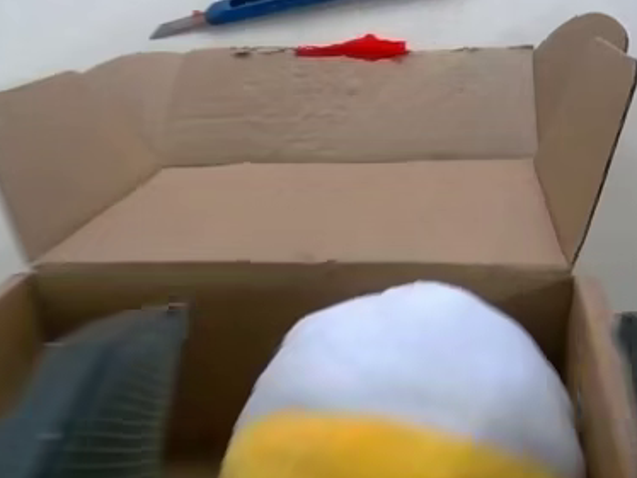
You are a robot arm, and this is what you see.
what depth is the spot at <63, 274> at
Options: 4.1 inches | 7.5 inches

7.5 inches

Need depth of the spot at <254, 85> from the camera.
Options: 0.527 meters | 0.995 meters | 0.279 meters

0.279 meters

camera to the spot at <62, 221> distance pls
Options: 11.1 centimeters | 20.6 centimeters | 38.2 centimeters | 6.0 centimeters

20.6 centimeters

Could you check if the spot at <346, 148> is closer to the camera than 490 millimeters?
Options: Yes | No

Yes

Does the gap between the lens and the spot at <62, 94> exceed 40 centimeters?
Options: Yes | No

No

